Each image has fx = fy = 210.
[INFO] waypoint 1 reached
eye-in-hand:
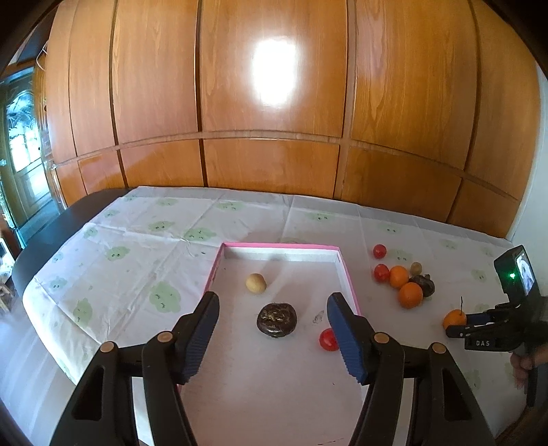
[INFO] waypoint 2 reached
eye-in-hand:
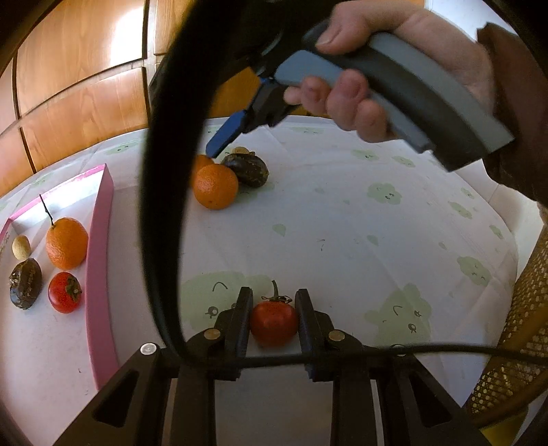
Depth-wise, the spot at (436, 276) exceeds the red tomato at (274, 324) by 5 cm.
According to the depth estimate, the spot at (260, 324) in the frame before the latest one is 22 cm from the camera.
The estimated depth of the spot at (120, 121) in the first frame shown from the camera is 50 cm.
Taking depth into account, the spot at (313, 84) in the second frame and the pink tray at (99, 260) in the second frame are 17 cm apart.
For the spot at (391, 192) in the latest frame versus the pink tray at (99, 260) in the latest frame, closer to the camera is the pink tray at (99, 260) in the latest frame.
